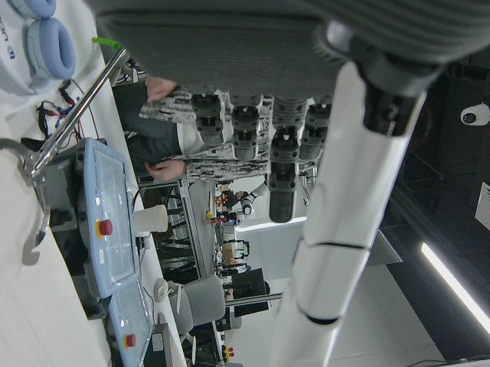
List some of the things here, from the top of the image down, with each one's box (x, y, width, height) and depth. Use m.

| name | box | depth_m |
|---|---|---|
| blue white headphones | [0, 0, 76, 95] | 0.542 |
| metal rod stand | [24, 49, 102, 130] | 0.479 |
| white paper cup | [133, 205, 35, 27] | 1.044 |

